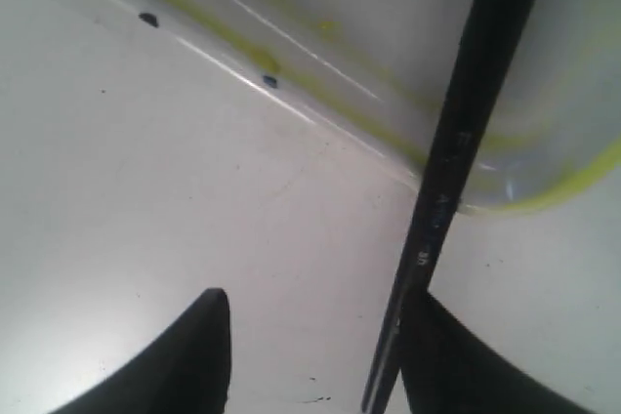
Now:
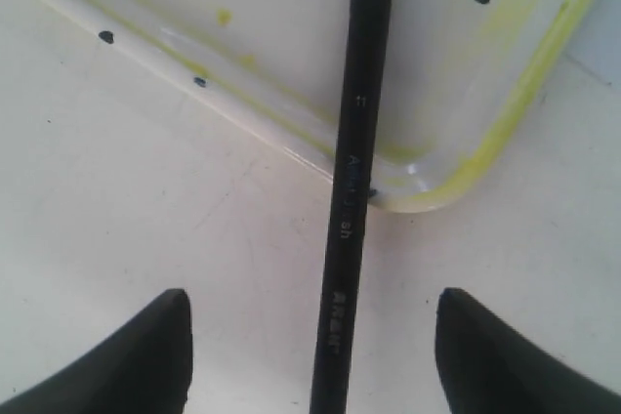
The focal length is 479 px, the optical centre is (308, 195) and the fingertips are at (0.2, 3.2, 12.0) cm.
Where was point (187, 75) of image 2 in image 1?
[255, 73]
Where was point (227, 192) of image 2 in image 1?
[297, 171]
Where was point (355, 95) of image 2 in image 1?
[457, 131]
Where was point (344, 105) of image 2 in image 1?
[441, 138]
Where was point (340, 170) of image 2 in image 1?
[425, 204]
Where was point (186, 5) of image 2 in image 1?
out of view
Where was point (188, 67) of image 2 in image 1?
[255, 62]
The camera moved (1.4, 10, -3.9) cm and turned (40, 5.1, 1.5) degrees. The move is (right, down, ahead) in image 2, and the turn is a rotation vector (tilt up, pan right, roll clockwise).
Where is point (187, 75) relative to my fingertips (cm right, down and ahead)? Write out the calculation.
Match in image 1: (255, 73)
Lens distortion: small
With the camera's turn undone = (255, 73) rotated by (-40, -5.1, -1.5) degrees = (205, 429)
Shift in y = 429 - 75 = 354 px
Pixels from centre = 429 - 195 = 234 px
Depth = (focal length * move down - pixels from centre * move ahead) / shift = (479 * 10 - 234 * (-3.9)) / 354 = (4790 - (-912.6)) / 354 = 5702.6 / 354 = 16.1 cm
Right of the camera = (x - centre x) * depth / focal length = (187 - 308) * 16.1 / 479 = -4.1 cm
Down from the camera = (y - centre y) * depth / focal length = (75 - 195) * 16.1 / 479 = -4.0 cm
From the fingertips = (right, down, depth) - fingertips = (-4.1, -4.0, 16.1) - (0.2, 3.2, 12.0) = (-4.3, -7.2, 4.1) cm
Between the fingers? no
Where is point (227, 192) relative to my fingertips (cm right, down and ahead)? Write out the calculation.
Match in image 1: (297, 171)
Lens distortion: small
With the camera's turn undone = (297, 171) rotated by (-40, -5.1, -1.5) degrees = (248, 560)
Shift in y = 560 - 192 = 368 px
Pixels from centre = 560 - 195 = 365 px
Depth = (focal length * move down - pixels from centre * move ahead) / shift = (479 * 10 - 365 * (-3.9)) / 368 = (4790 - (-1423.5)) / 368 = 6213.5 / 368 = 16.9 cm
Right of the camera = (x - centre x) * depth / focal length = (227 - 308) * 16.9 / 479 = -2.9 cm
Down from the camera = (y - centre y) * depth / focal length = (192 - 195) * 16.9 / 479 = -0.1 cm
From the fingertips = (right, down, depth) - fingertips = (-2.9, -0.1, 16.9) - (0.2, 3.2, 12.0) = (-3.1, -3.3, 4.9) cm
Between the fingers? no
